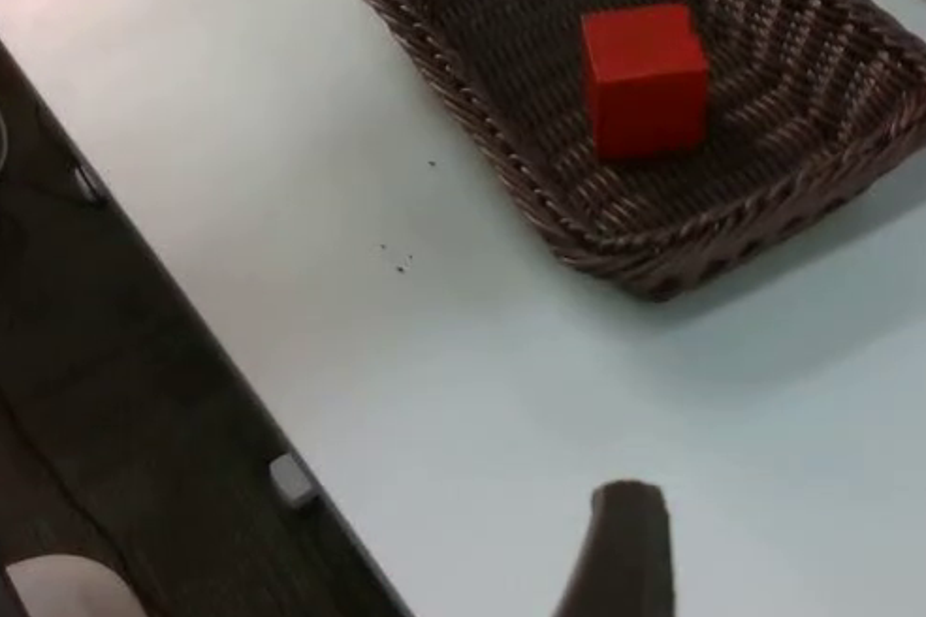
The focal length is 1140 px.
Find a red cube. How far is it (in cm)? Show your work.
Position in the image: (648, 68)
Opposite edges: (637, 9), (656, 152)
Size in pixels = sqrt((656 - 637)**2 + (152 - 9)**2) = 144 px
Physical size ~ 6.6 cm
Depth = focal length * physical size / size in pixels = 1140 * 6.6 / 144 = 52.2 cm
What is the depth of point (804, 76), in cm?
54.9
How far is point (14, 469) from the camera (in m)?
1.315
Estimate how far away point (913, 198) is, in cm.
52.7
